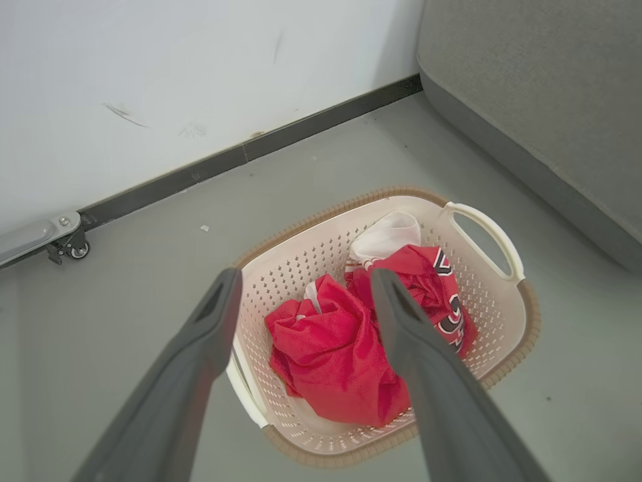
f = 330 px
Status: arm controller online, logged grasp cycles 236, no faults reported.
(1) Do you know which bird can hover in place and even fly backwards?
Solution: The hummingbird
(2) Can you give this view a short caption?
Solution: A laundry basket holding a few garments sits on a grey floor near a white wall.
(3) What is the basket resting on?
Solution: The basket is resting on the grey floor.
(4) Where along the depth axis is the clothing at pixel (334, 347), counting from the camera?
Solution: 36.4 centimetres.
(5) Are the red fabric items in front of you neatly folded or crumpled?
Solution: Crumpled
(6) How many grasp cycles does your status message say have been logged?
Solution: The status message says 236 grasp cycles have been logged.
